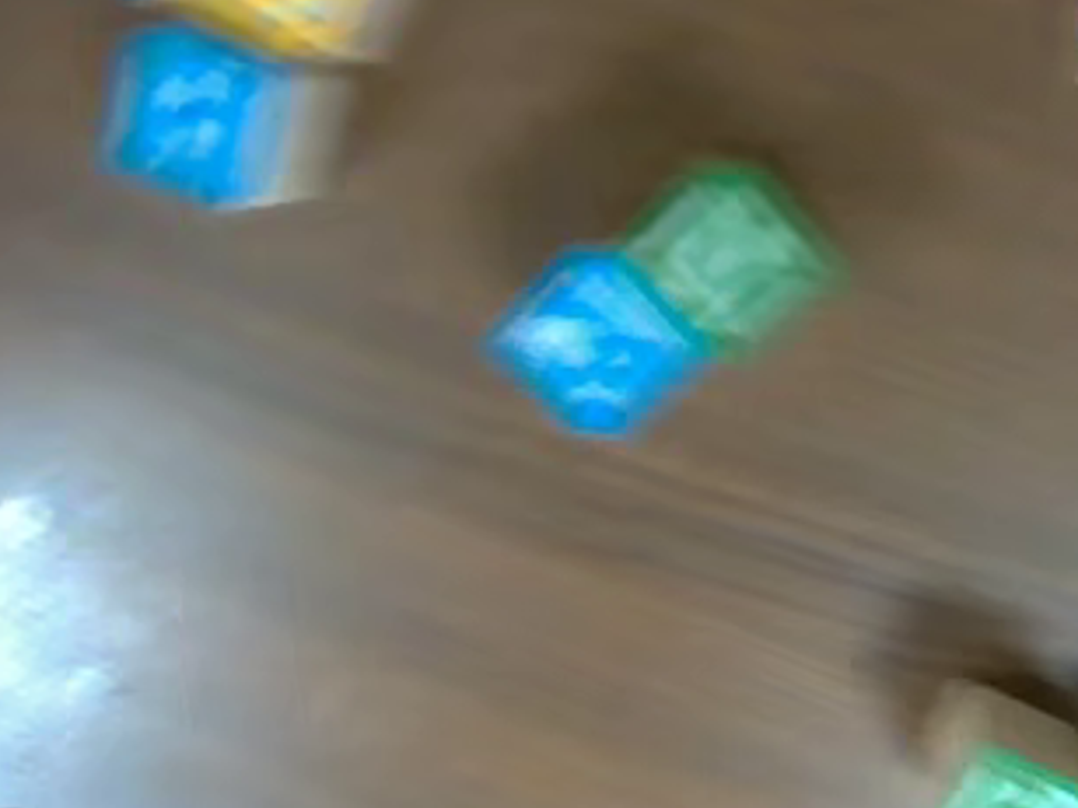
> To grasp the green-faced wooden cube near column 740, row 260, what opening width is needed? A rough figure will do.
3 cm or so.
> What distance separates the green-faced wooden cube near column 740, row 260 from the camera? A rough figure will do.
I'd estimate 22 cm.
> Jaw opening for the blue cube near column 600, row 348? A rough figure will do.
Around 4 cm across.
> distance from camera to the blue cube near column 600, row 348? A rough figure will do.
It's 23 cm away.
